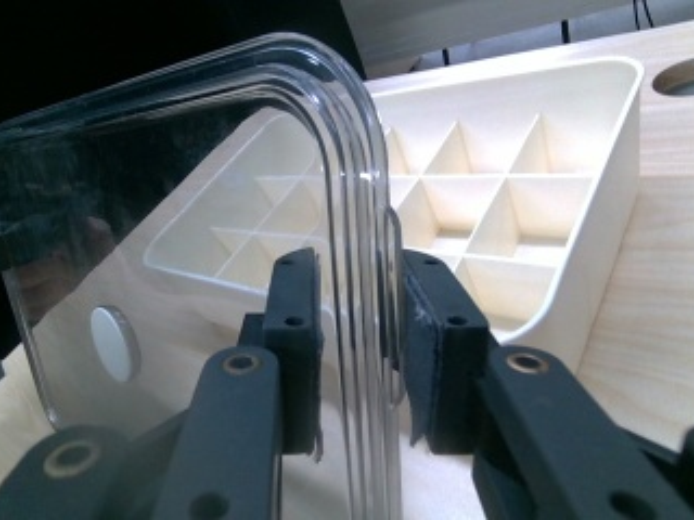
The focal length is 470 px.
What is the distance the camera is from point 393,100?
359mm

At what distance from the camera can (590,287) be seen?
0.733 feet

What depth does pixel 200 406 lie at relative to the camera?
0.06 m

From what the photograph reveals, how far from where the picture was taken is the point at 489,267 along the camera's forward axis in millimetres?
241

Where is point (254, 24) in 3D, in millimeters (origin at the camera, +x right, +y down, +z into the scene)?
(-260, -662, 1304)

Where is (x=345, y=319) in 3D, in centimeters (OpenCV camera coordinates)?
(0.0, 1.2, 9.7)

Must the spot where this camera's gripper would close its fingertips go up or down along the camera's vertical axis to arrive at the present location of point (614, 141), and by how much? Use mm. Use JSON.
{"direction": "up", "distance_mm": 59}

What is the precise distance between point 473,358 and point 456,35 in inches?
65.69

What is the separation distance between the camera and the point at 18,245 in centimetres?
25.8

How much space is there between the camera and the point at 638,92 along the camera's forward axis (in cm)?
24.4

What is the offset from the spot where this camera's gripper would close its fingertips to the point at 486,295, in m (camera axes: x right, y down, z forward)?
(0.073, 0.013, 0.143)

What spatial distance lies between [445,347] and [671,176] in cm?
28.6

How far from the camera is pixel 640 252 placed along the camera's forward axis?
0.869 feet

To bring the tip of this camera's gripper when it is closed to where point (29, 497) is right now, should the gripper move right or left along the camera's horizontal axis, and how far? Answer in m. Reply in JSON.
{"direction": "left", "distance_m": 0.034}

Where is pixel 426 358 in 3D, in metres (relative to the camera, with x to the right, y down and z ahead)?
(0.013, 0.017, 0.081)

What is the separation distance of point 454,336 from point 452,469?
17.1 centimetres

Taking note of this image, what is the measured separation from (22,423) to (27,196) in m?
0.27

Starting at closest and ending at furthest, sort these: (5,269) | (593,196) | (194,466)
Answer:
(194,466), (593,196), (5,269)

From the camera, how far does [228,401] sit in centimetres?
6.0

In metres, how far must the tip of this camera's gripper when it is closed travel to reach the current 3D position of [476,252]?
0.16

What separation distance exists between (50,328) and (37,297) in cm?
1.9

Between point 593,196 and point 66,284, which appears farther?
point 66,284

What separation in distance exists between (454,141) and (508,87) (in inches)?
1.95

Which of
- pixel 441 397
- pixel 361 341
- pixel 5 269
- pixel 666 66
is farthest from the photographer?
pixel 666 66

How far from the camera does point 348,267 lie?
9.6 centimetres

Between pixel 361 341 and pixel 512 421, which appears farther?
pixel 361 341
